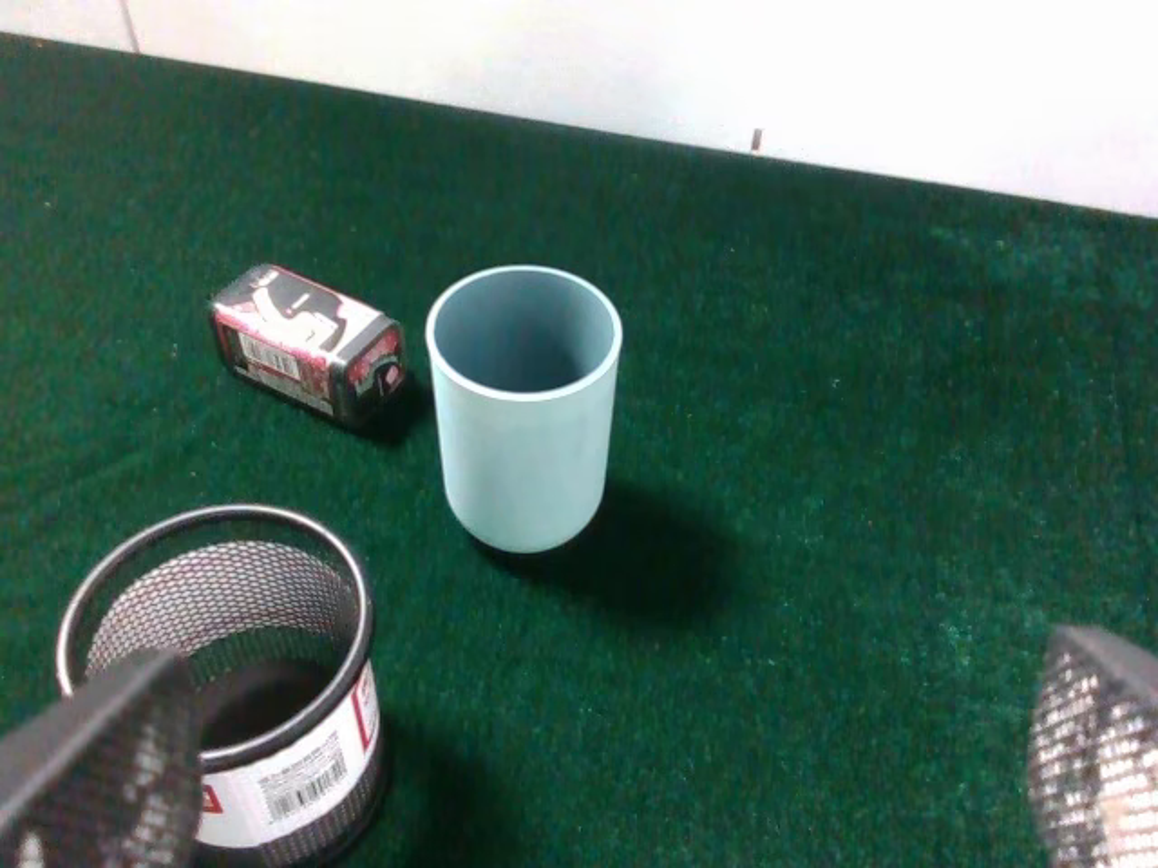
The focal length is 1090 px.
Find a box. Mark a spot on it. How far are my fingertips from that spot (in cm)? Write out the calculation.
Where the fingertips would meet: pixel (618, 720), depth ≈ 12.0 cm
Box: pixel (299, 339), depth ≈ 48.1 cm
Forward = object depth - fingertip depth = 48.1 - 12.0 = 36.1 cm
Right of the fingertips ≈ -12.6 cm
Down from the fingertips ≈ -7.5 cm
Distance = √(forward² + right² + down²) = √(36.1² + (-12.6)² + (-7.5)²) = 39.0 cm
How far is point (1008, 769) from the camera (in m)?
0.400
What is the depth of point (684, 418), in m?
0.514
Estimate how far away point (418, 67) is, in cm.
67.6
